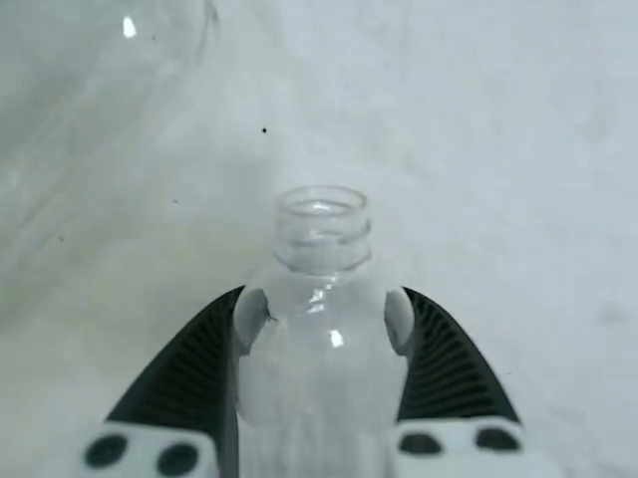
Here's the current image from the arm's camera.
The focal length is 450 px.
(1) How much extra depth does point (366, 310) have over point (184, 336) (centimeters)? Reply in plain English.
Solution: From the viewpoint, point (366, 310) is farther than point (184, 336) by approximately 2.3 cm.
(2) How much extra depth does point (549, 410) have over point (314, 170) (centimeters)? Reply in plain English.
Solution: From the viewpoint, point (549, 410) is farther than point (314, 170) by approximately 2.1 cm.
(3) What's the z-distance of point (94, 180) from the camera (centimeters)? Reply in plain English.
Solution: Along the camera's viewing axis, point (94, 180) is 12.7 cm out.
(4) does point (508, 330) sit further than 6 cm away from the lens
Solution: Yes.
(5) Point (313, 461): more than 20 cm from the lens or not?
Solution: No.
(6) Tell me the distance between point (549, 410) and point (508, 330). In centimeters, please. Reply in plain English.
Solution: Point (549, 410) and point (508, 330) are 3.4 cm apart.
